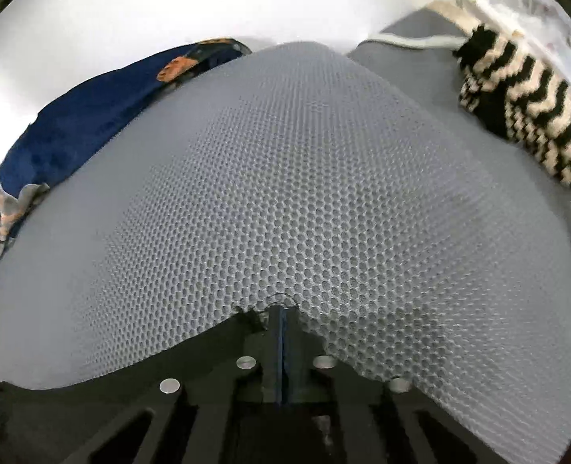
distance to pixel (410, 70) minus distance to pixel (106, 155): 9 cm.
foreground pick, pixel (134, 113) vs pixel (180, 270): Pixel (180, 270).
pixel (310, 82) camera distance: 22 cm.
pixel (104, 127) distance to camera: 26 cm.
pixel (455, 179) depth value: 14 cm.
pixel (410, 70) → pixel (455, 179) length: 35 cm.
